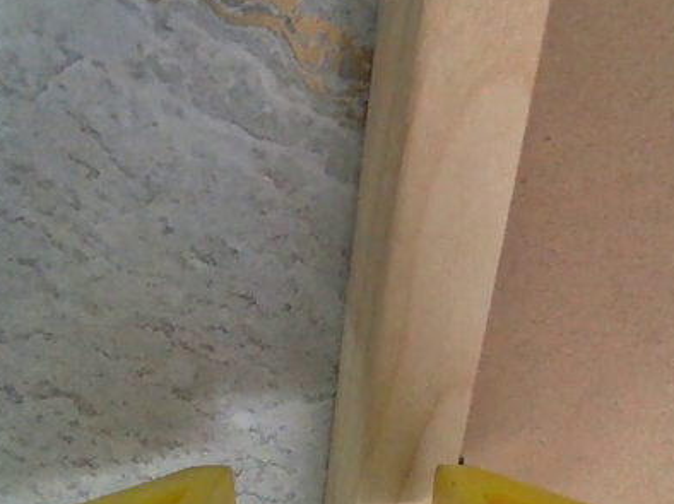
**From this vantage point, how far off is the spot at (507,98)? (Unit: inches) Number only.**
3.1

**At what distance from the camera does the spot at (377,316) appear? (Unit: inches) Number only.**
3.4

**How far into the scene is the spot at (190,422), counting from the camera? (Unit: inches) Number only.**
4.0

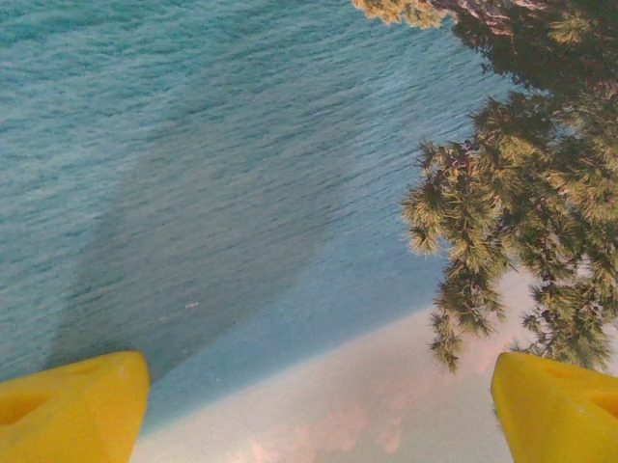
**From this vantage point, how far off is the spot at (107,374)? (Unit: inches) Number only.**
3.1

**At what distance from the camera does the spot at (100,279) appear? (Unit: inches) Number only.**
3.6

**How far into the scene is the spot at (271,324), counting from the camera? (Unit: inches) Number only.**
4.6

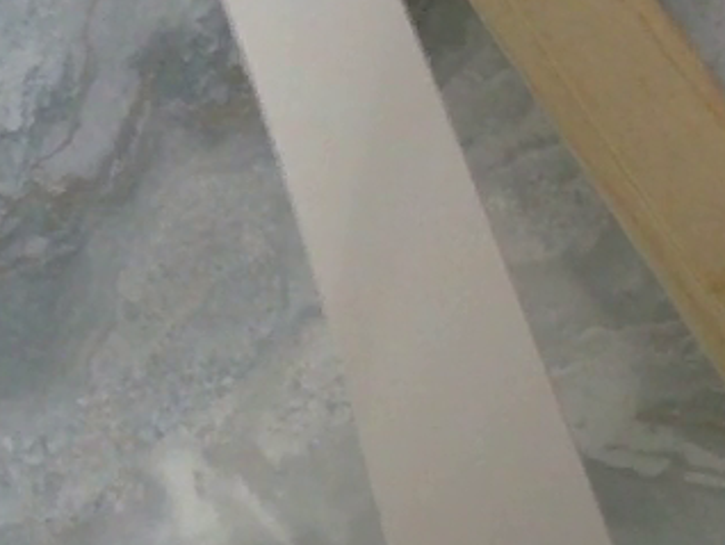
**From this vantage point, how far off is the spot at (74,523)? (Unit: inches) Number only.**
7.2

**At what distance from the camera does the spot at (575,210) appear? (Unit: inches) Number only.**
5.2

**How far into the scene is the spot at (42,324), counting from the camera? (Unit: inches) Number only.**
7.3

